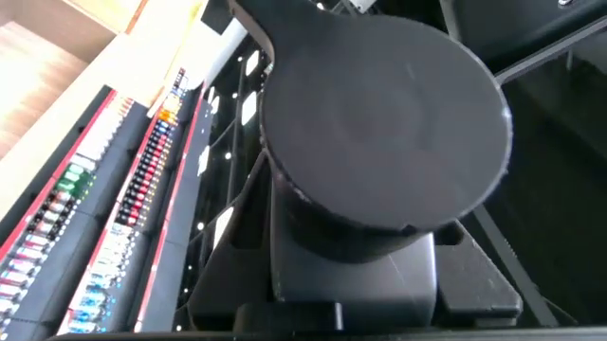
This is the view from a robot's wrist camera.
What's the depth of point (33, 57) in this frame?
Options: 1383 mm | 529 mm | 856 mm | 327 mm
856 mm
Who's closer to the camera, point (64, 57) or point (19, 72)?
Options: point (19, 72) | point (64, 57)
point (19, 72)
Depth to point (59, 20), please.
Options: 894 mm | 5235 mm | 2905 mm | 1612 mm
894 mm
